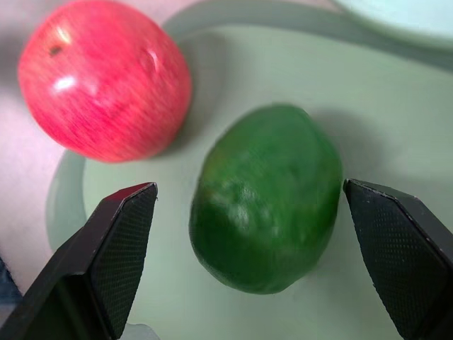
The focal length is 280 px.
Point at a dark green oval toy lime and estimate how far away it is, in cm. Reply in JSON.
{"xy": [265, 198], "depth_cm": 8.7}
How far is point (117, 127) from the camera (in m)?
0.126
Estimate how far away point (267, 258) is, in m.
0.087
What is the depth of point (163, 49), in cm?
12.3
